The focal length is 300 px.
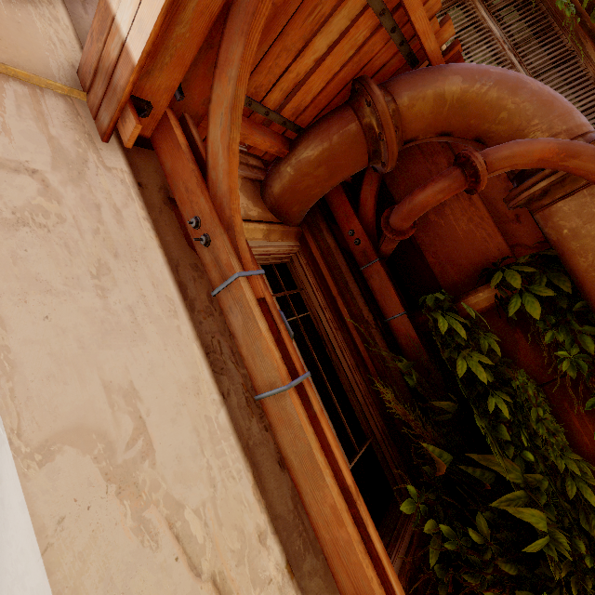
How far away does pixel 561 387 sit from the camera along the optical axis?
2412 millimetres

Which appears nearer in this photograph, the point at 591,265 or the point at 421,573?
the point at 591,265

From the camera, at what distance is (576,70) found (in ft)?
10.4

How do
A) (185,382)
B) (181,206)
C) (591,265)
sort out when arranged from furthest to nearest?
1. (591,265)
2. (181,206)
3. (185,382)

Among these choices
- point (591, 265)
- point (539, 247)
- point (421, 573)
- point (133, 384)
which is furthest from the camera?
point (539, 247)

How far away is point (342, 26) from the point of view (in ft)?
5.95

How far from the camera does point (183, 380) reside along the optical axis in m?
1.26

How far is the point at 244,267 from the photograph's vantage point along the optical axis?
149 cm

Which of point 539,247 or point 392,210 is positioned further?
point 539,247

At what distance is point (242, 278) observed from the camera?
4.81 feet

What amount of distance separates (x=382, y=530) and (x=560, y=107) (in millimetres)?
3403

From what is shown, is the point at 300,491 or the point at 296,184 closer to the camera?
the point at 300,491

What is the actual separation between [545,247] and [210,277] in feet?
10.2

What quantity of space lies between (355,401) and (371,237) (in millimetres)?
1639

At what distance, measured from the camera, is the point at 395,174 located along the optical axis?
2.87 m

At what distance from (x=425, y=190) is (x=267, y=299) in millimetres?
1175

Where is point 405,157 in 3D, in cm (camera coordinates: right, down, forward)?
(104, -135, 287)

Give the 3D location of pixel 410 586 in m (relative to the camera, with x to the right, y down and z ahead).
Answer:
(0.84, 2.14, 2.21)

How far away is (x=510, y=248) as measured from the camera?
8.73 feet

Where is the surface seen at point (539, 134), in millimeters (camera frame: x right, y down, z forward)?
(1662, -1119, 2041)

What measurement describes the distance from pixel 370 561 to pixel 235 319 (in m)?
1.23

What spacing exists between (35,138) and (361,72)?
2110 mm

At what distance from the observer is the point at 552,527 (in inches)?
83.9
